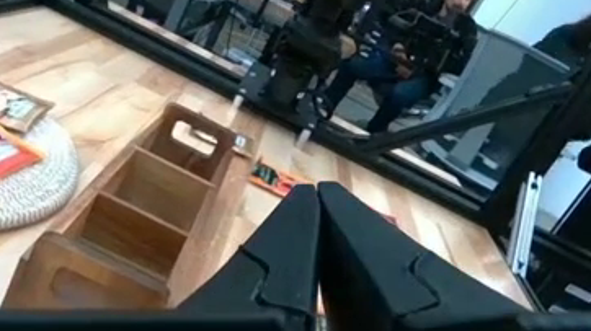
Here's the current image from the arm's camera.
- Tell me which way, left or right, the TCP should go for the tea packet @ (8, 106).
- left
- If the hand keeps moving straight where it points, how far until the fingertips are level with the tea packet @ (8, 106) in centimetres?
- 31.8 centimeters
